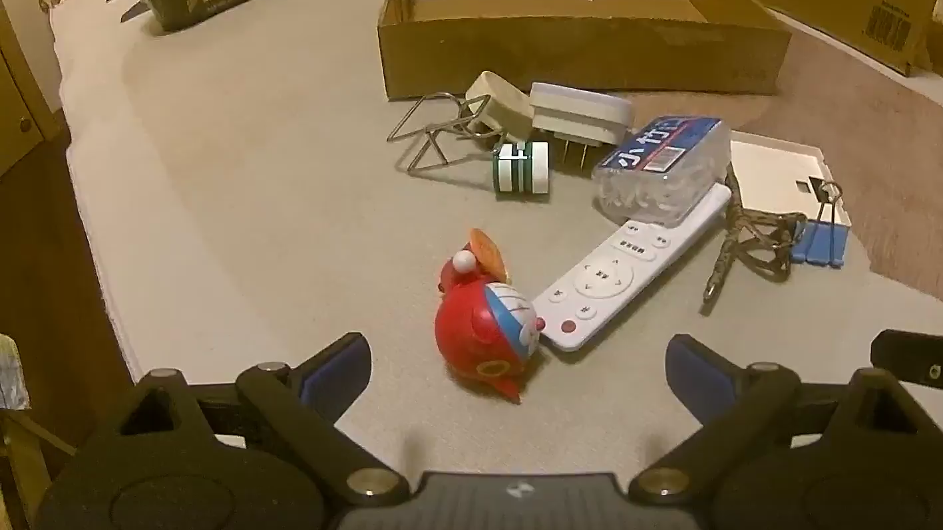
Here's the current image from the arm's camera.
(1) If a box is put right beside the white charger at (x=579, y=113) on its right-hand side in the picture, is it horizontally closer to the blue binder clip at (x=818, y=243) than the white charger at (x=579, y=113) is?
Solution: yes
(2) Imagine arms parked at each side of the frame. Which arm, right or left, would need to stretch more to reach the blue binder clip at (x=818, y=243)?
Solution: left
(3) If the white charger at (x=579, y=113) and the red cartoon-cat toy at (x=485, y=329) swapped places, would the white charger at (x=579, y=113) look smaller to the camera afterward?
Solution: no
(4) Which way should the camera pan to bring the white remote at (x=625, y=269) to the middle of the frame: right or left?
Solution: right
